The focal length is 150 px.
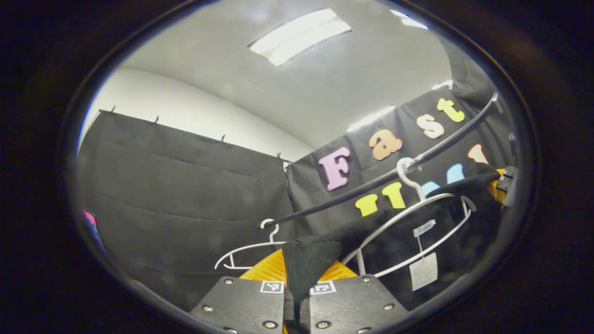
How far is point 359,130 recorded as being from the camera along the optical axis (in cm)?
112.6

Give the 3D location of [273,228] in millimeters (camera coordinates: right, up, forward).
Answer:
(-81, -232, 475)

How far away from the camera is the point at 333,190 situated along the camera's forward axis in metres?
1.036

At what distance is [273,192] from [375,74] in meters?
2.406

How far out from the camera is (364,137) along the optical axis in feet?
3.503

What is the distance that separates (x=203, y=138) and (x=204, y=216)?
0.733m

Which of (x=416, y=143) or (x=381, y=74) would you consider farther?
(x=381, y=74)

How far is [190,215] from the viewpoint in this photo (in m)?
0.603

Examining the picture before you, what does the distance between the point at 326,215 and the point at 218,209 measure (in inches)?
27.87

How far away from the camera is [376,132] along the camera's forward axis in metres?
1.010

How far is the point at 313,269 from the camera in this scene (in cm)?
7.2

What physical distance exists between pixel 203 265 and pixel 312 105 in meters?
2.657

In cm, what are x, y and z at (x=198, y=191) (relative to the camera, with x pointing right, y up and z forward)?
(-57.7, -14.9, 72.9)

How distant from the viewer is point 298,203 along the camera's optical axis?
116.8 cm

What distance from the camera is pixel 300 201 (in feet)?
3.844

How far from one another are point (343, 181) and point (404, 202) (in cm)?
46.7

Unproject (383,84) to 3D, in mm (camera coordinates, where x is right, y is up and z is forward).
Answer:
(1427, 1580, 1738)

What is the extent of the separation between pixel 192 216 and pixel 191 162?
1.367ft

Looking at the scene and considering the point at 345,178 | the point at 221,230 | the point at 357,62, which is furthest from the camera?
the point at 357,62

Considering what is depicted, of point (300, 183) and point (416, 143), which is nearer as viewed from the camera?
point (416, 143)

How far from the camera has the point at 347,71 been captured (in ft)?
5.497

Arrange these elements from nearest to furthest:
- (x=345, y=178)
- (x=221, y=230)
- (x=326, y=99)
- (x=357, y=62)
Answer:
(x=221, y=230), (x=345, y=178), (x=357, y=62), (x=326, y=99)

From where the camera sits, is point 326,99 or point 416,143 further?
point 326,99
